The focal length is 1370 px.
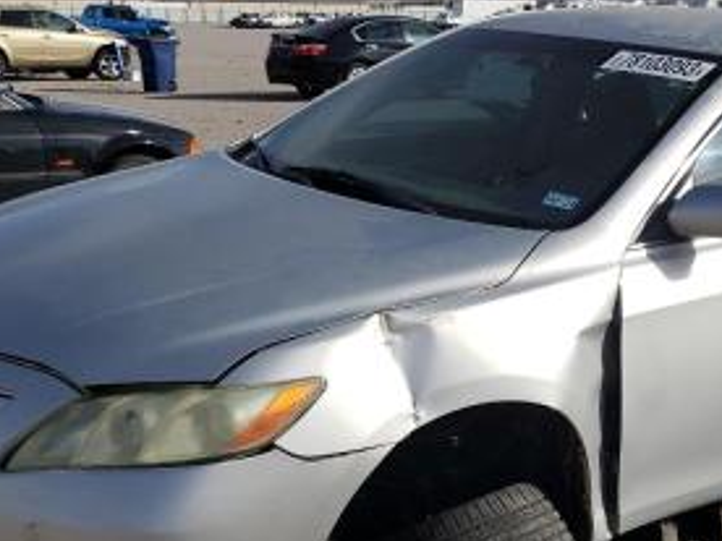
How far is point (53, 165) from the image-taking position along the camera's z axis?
331 inches

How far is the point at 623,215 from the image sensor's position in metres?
3.26

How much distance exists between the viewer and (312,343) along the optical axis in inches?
111

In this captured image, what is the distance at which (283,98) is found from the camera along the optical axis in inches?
946

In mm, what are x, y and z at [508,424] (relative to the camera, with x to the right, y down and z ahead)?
(342, 358, 3167)

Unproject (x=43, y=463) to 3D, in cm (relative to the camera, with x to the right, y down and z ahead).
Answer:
(-61, 38, 275)

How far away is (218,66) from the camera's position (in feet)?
118

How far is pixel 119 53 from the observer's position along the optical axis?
30583mm

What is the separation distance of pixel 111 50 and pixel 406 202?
27810 millimetres

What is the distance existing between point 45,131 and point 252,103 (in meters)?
14.2

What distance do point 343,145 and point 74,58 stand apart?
89.0 feet

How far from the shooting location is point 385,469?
2.98 meters

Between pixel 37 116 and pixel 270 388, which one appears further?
pixel 37 116

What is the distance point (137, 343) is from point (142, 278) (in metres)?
0.31

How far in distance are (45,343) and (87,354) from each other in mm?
118

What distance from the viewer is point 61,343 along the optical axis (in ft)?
9.51

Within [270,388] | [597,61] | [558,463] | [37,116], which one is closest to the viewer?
[270,388]

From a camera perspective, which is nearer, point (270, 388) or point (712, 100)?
point (270, 388)

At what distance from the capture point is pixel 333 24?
2386 cm

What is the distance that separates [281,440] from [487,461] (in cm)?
67

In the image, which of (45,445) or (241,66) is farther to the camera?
(241,66)

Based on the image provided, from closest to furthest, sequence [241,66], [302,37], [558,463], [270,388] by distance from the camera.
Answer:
[270,388]
[558,463]
[302,37]
[241,66]

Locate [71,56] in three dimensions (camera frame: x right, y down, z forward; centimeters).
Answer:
(-594, -442, 3020)
